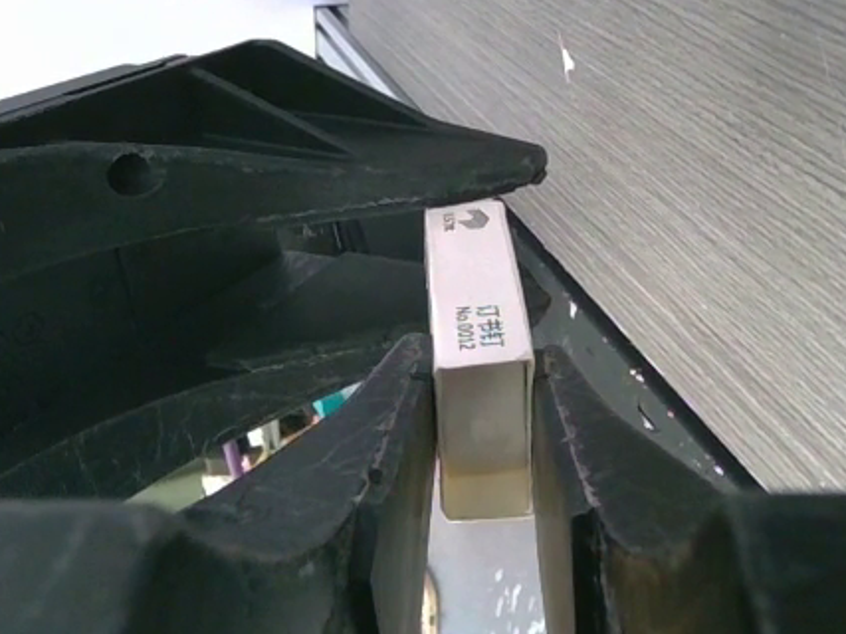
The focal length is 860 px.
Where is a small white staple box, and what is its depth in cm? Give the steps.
Position in the image: (476, 306)
Edges: (434, 363), (531, 357)
Size in pixels = sqrt((531 - 434)**2 + (363 - 357)**2) = 97 px
Actual size ~ 1.4 cm
Depth = focal length * actual size / size in pixels = 860 * 1.4 / 97 = 12.4 cm
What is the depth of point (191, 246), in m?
0.198
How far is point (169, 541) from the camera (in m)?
0.038
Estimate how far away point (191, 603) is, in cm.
4.0
